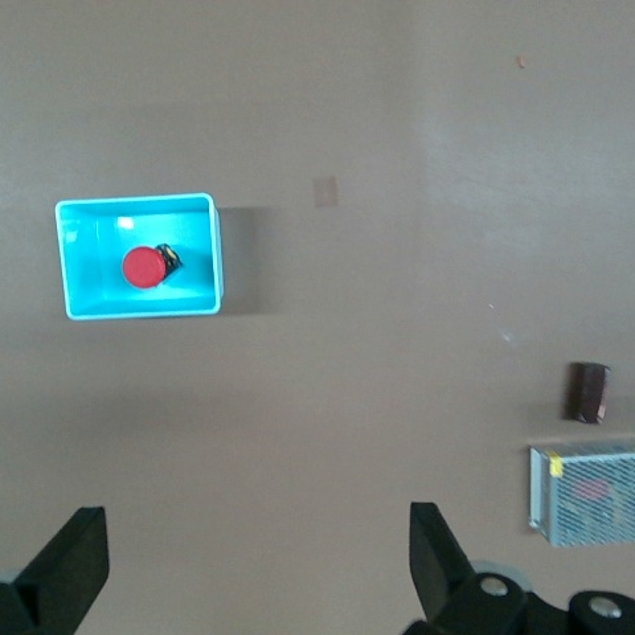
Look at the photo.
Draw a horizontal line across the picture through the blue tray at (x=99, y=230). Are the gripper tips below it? yes
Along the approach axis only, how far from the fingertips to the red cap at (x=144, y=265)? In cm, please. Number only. 30.1
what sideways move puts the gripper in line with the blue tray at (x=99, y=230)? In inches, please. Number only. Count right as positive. -7.5
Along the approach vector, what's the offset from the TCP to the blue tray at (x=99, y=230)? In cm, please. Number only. 37.7
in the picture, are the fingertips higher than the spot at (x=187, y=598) yes
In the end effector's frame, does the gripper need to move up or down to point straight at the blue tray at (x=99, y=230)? up
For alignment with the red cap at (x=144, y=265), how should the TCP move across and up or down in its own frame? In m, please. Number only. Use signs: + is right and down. [-0.123, -0.088]
